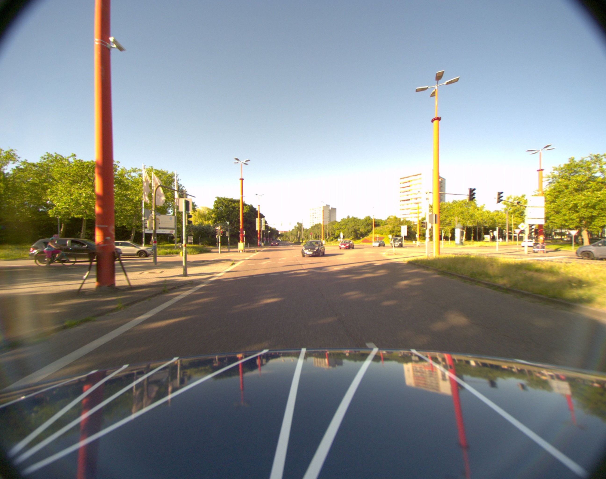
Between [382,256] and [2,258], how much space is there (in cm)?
3298

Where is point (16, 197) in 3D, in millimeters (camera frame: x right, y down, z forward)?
(-38609, -5940, 28589)

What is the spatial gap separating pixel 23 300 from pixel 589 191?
65.0 m

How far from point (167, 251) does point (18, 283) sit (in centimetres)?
1529

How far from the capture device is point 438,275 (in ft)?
28.5

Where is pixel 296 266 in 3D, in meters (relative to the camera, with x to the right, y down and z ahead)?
(-0.50, 1.54, 13.05)

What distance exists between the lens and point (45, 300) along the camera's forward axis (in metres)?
6.20

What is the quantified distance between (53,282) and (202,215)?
7503 cm

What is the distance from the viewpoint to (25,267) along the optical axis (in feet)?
42.9

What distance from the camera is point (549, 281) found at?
6035 mm

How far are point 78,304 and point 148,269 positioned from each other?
287 inches

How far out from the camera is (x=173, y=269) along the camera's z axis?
12.6 metres

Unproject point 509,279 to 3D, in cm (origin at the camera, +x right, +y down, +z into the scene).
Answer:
(636, 117, 659)

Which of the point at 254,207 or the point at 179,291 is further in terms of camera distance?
the point at 254,207

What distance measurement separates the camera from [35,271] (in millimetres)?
11143

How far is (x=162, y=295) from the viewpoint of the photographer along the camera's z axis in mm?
6642

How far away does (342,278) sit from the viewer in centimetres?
884

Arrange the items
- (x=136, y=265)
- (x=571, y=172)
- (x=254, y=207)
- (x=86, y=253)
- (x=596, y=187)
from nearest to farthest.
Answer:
1. (x=136, y=265)
2. (x=86, y=253)
3. (x=596, y=187)
4. (x=571, y=172)
5. (x=254, y=207)

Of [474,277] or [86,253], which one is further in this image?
[86,253]

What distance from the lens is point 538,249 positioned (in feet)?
84.2

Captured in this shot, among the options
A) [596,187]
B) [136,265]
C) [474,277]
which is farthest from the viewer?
[596,187]

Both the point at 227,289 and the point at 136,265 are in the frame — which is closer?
the point at 227,289

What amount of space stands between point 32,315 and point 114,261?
2.38m
